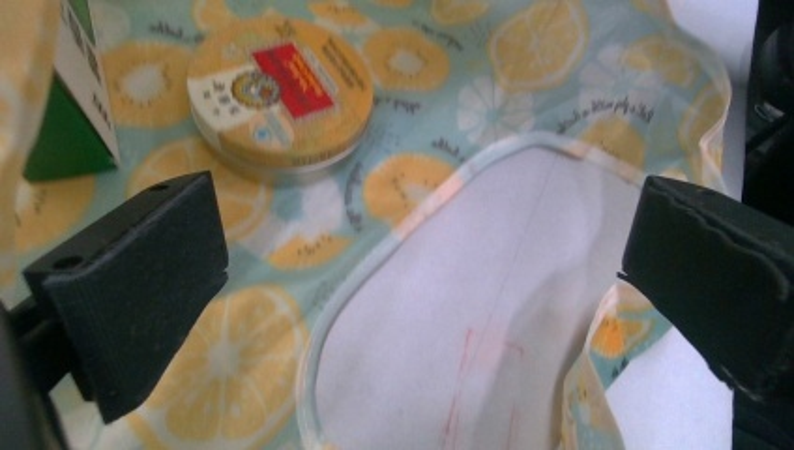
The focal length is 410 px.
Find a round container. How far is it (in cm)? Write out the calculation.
Location: (279, 81)
Edge pixels: (190, 95), (371, 95)
Size in the image = 371 - 190 = 181 px
Real size: about 6.7 cm
Depth = focal length * real size / size in the image = 410 * 6.7 / 181 = 15.2 cm
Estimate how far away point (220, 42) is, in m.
0.16
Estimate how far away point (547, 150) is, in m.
0.20
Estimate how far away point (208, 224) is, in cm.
8.1
